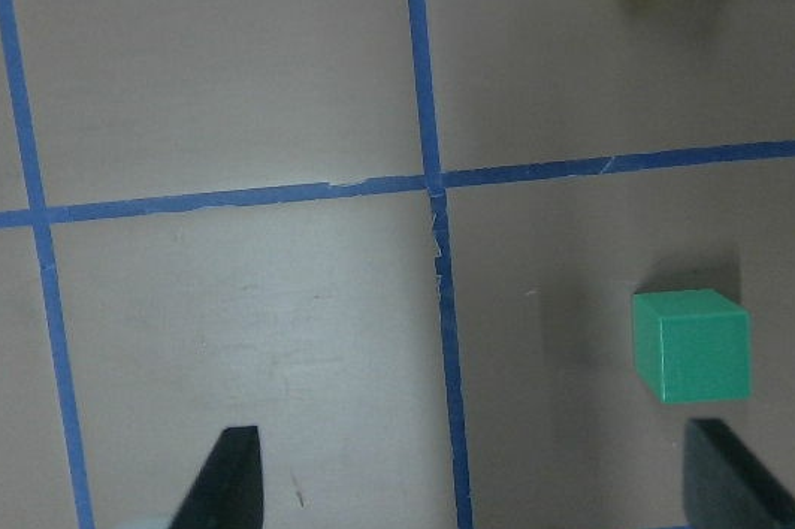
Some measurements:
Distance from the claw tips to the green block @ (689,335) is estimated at 10 inches.
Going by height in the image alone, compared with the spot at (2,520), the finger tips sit higher.
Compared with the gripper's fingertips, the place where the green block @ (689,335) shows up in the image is higher.
